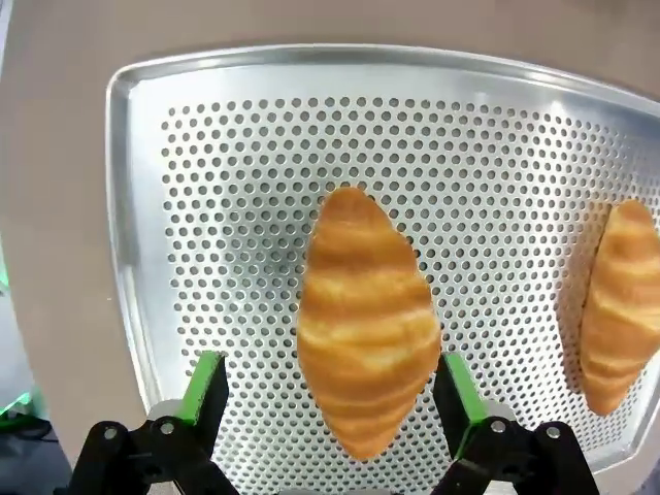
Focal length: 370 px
Tell me if the bread at <367, 322> would slide into a 8 centimeters opening without touching the sides. Return a boolean.

True

How far is the bread at <367, 322> from where the picture was taken? Answer in centimeters. A rough figure will do. Answer in a sentence.

Looking through the camera, the bread at <367, 322> is about 15 centimeters away.

If you measured straight from the tray at <498, 160> to the bread at <367, 322> with a ruler, what would you get? Answer in centimeters. A rough figure will do. Answer in a sentence.

The real-world distance between the tray at <498, 160> and the bread at <367, 322> is approximately 11 centimeters.

